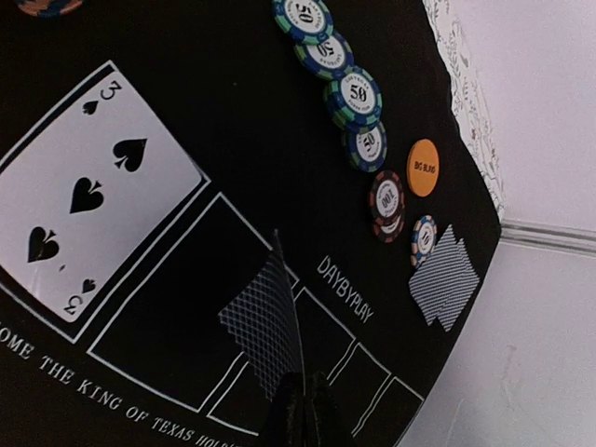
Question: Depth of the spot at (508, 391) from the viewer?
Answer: ~332 millimetres.

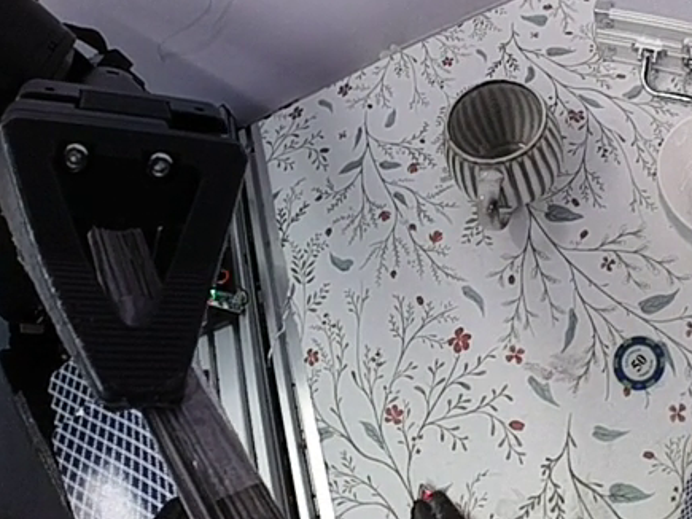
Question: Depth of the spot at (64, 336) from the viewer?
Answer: ~89 millimetres.

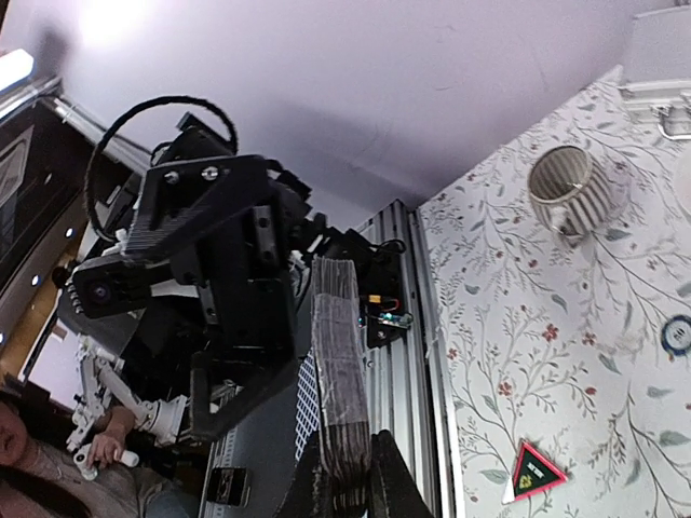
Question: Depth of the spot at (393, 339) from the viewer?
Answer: ~522 millimetres.

